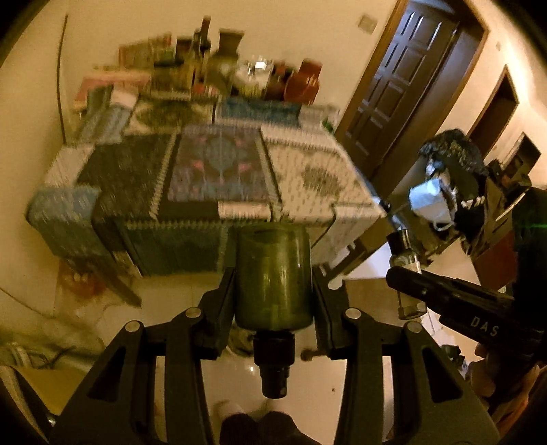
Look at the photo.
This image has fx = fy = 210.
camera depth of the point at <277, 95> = 58.6 centimetres
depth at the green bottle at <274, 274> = 9.6 centimetres
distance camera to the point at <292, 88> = 55.7 centimetres
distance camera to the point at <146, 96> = 41.9 centimetres
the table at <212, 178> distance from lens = 35.4 centimetres
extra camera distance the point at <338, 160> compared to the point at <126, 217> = 25.1 centimetres
